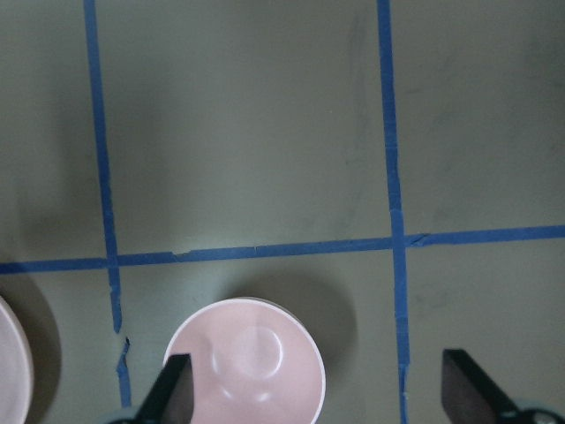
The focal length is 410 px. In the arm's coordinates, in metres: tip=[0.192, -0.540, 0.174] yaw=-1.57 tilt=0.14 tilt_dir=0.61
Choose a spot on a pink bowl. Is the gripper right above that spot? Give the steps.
Pink bowl: pixel (258, 366)
Where the gripper would land: (318, 285)
Error right in the picture ≈ -0.052 m
Error up in the picture ≈ -0.068 m
Picture right, in the arm's axes = (cos(yaw), sin(yaw)) = (cos(-1.57), sin(-1.57)) = (0.001, -1.000)
Picture up, in the arm's axes = (-sin(yaw), cos(yaw)) = (1.000, 0.001)
Move = error right · picture right + error up · picture up = -0.052 · (0.001, -1.000) + (-0.068) · (1.000, 0.001) = (-0.068, 0.052) m
Target = tip + move = (0.192, -0.540) + (-0.068, 0.052) = (0.124, -0.488) m
Distance to move = √((-0.068)² + 0.052²) = 0.086 m
Lined up (within 0.02 m)? 0.086 ≥ 0.02, so no
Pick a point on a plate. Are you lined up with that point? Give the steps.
Plate: pixel (16, 366)
Where the gripper would land: (318, 285)
Error right in the picture ≈ -0.270 m
Error up in the picture ≈ -0.071 m
Picture right, in the arm's axes = (cos(yaw), sin(yaw)) = (cos(-1.57), sin(-1.57)) = (0.001, -1.000)
Picture up, in the arm's axes = (-sin(yaw), cos(yaw)) = (1.000, 0.001)
Move = error right · picture right + error up · picture up = -0.270 · (0.001, -1.000) + (-0.071) · (1.000, 0.001) = (-0.071, 0.270) m
Target = tip + move = (0.192, -0.540) + (-0.071, 0.270) = (0.121, -0.270) m
Distance to move = √((-0.071)² + 0.270²) = 0.279 m
Lined up (within 0.02 m)? 0.279 ≥ 0.02, so no
